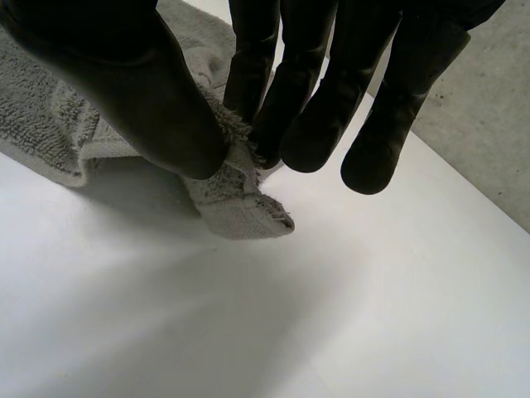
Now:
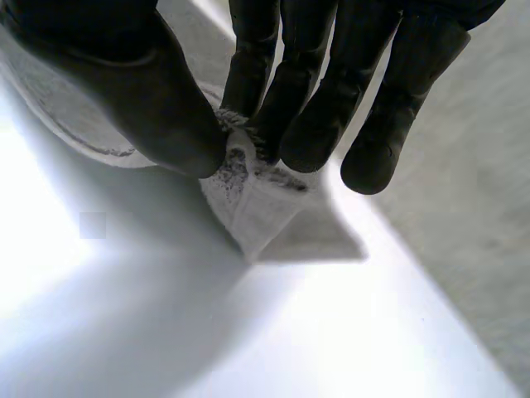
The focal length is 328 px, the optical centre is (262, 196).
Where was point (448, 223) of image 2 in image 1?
[509, 150]
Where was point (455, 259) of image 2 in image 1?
[521, 182]
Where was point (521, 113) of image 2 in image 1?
out of view
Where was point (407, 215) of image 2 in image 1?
[466, 150]
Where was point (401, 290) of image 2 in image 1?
[471, 210]
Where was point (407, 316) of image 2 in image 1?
[482, 227]
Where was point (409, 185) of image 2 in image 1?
[465, 122]
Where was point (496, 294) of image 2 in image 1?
out of view
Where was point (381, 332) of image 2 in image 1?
[460, 234]
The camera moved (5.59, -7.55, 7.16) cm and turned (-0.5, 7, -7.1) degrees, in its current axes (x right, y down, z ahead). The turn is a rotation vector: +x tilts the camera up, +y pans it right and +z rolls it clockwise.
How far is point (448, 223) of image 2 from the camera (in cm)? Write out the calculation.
In image 1: (509, 150)
Lens distortion: small
Corrected for the turn = (509, 150) rotated by (0.5, -7, 7.1) degrees = (455, 177)
Parallax in y = 177 − 223 = -46 px
Pixels from centre = 177 − 196 = -19 px
Depth = (focal length × move down − pixels from centre × move ahead) ÷ parallax = (328 × (-7.55) − (-19) × 7.16) ÷ (-46) = (-2476.4 − (-136.04)) ÷ (-46) = -2340.36 ÷ (-46) = 50.9 cm
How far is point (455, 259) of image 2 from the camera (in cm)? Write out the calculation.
In image 1: (521, 182)
Lens distortion: small
Corrected for the turn = (521, 182) rotated by (0.5, -7, 7.1) degrees = (461, 208)
Parallax in y = 208 − 259 = -51 px
Pixels from centre = 208 − 196 = 12 px
Depth = (focal length × move down − pixels from centre × move ahead) ÷ parallax = (328 × (-7.55) − 12 × 7.16) ÷ (-51) = (-2476.4 − 85.92) ÷ (-51) = -2562.32 ÷ (-51) = 50.2 cm
